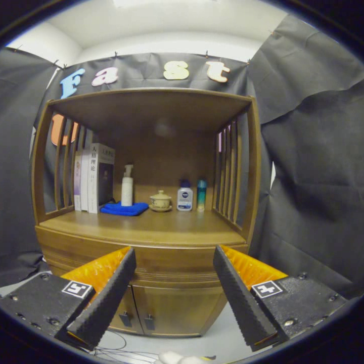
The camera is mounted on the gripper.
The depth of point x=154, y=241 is 32 cm.
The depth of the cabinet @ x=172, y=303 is 31 cm.
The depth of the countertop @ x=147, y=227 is 42 cm.
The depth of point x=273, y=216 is 82 cm.
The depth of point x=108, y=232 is 35 cm.
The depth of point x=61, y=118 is 87 cm.
